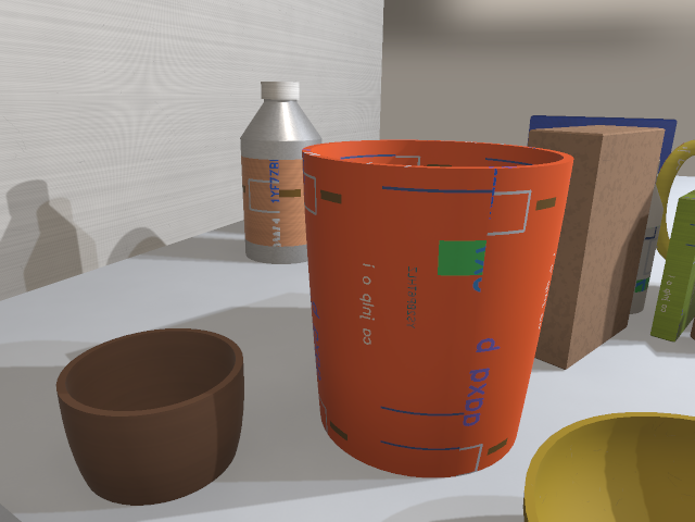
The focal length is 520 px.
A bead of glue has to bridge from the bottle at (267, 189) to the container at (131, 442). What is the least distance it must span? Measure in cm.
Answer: 20.2 centimetres
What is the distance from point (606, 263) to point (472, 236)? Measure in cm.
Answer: 14.7 centimetres
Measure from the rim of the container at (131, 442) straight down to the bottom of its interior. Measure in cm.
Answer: 3.4 centimetres
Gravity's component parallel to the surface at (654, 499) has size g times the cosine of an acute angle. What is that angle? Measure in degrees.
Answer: 47 degrees
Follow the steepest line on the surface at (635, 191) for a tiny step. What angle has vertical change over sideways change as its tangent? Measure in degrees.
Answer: 90 degrees
